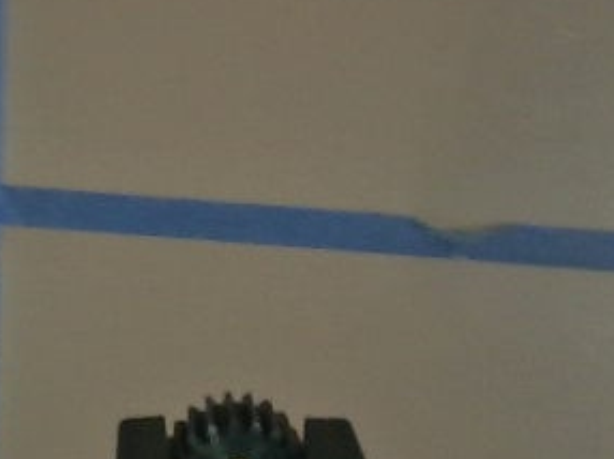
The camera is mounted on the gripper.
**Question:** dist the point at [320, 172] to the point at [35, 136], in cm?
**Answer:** 6.9 cm

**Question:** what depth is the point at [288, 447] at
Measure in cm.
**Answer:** 15.4 cm

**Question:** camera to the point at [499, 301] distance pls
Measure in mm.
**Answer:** 257 mm

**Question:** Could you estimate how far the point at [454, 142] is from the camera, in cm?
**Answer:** 24.4 cm

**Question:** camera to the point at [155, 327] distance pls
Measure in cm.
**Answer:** 24.7 cm

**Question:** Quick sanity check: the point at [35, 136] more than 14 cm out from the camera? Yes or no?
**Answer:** yes

